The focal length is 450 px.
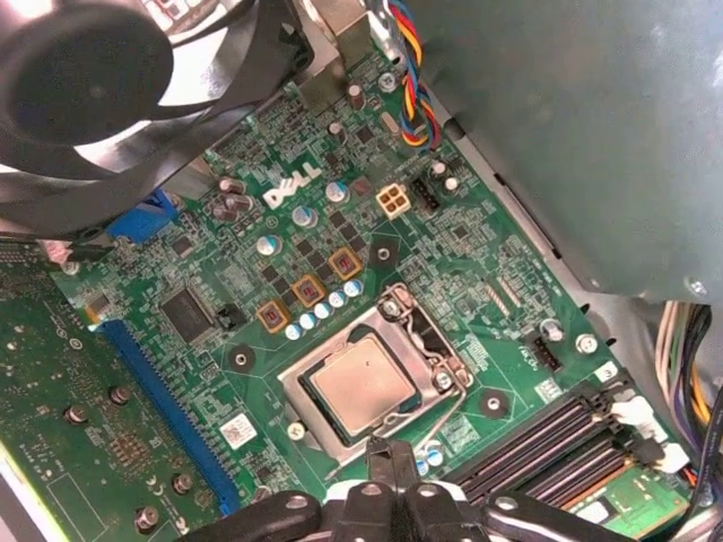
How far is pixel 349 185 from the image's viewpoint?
0.185m

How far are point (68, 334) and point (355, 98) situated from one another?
0.471 feet

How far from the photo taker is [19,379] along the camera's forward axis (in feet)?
0.458

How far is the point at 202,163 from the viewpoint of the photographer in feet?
0.607

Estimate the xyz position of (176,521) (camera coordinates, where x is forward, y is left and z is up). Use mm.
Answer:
(156, 65, -86)

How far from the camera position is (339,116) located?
7.39 inches

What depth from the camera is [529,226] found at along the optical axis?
0.608 ft

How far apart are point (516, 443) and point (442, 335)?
0.169 ft

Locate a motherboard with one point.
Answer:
[226,260]

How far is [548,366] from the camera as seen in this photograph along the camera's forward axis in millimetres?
180

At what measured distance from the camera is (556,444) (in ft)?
0.572

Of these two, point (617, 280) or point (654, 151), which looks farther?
point (617, 280)

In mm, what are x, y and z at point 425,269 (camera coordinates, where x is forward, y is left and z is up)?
(185, -26, 3)

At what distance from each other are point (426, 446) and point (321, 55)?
15.6cm

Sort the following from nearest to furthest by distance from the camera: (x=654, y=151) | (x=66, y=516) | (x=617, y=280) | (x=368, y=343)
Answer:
(x=654, y=151), (x=66, y=516), (x=617, y=280), (x=368, y=343)

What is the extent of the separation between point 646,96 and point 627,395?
0.123m

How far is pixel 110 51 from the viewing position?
88 millimetres

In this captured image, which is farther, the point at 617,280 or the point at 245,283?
the point at 245,283

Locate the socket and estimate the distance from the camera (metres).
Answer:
(420,335), 0.182 metres

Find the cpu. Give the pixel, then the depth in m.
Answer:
(362, 384), 0.181 m
